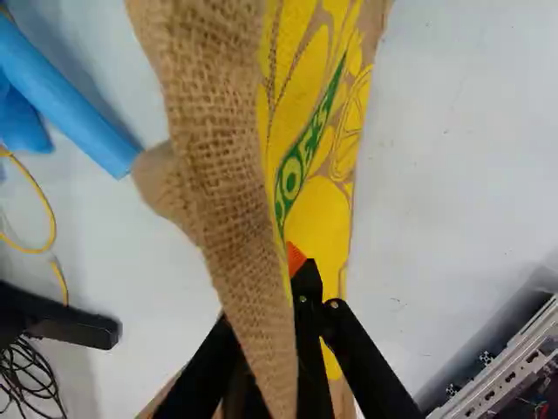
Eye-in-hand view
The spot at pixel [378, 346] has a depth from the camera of 43.1 cm.
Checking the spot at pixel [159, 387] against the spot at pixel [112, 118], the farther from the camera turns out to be the spot at pixel [159, 387].
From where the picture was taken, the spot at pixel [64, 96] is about 26.2 cm away.
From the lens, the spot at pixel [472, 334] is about 40.4 cm away.
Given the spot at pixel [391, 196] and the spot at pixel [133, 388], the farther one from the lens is the spot at pixel [133, 388].
